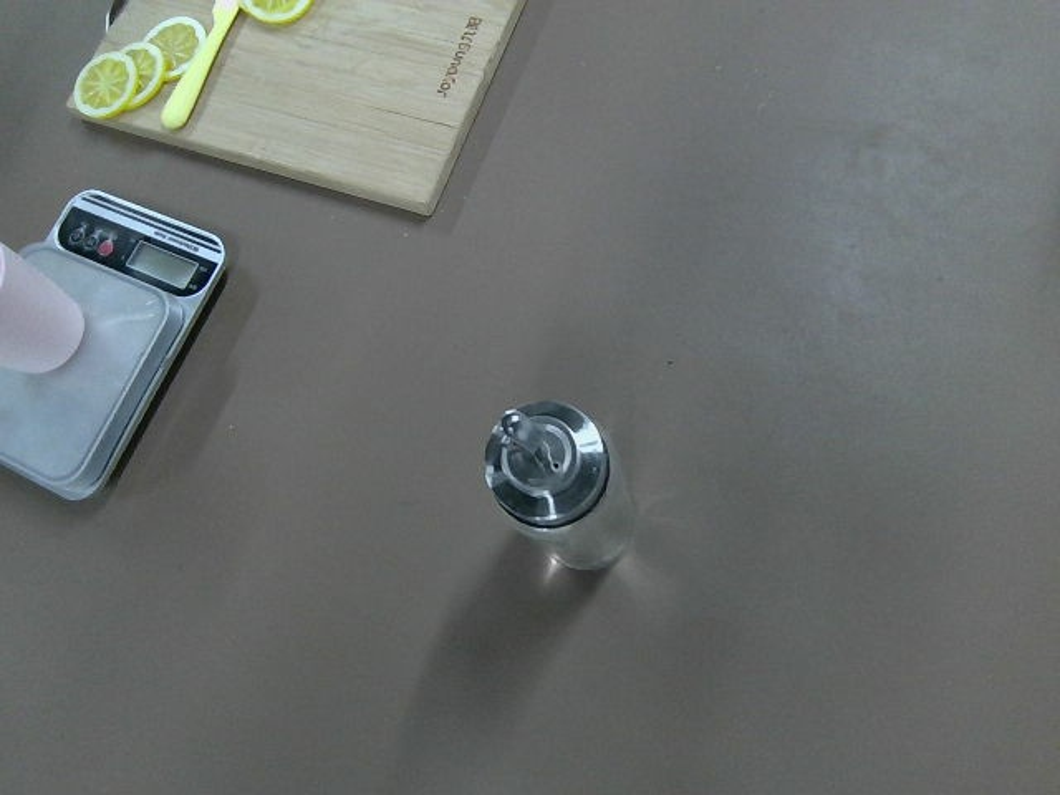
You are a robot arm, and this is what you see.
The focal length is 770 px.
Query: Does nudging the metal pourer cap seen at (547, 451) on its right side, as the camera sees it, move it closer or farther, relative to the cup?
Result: Closer.
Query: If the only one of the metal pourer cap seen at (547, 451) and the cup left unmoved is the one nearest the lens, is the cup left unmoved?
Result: No.
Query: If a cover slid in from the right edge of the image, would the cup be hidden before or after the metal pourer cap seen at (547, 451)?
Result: After.
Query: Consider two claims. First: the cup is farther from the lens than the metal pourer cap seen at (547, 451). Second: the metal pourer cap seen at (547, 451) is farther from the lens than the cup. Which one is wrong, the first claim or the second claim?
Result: The second claim.
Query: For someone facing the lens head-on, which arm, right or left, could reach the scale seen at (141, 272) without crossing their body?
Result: Right.
